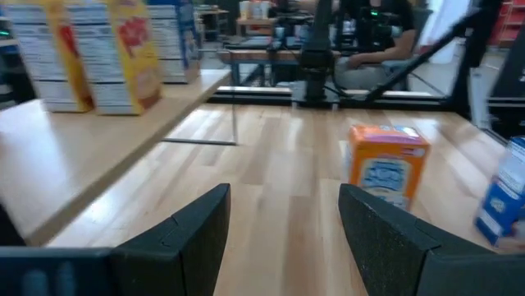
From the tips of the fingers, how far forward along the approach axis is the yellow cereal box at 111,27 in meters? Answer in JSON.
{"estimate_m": 0.155}
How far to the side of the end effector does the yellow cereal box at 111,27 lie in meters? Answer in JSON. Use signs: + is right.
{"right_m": -0.144}
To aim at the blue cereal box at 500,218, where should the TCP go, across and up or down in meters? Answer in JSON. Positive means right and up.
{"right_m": 0.248, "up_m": -0.113}
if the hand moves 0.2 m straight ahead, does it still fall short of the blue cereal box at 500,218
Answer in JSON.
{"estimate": false}
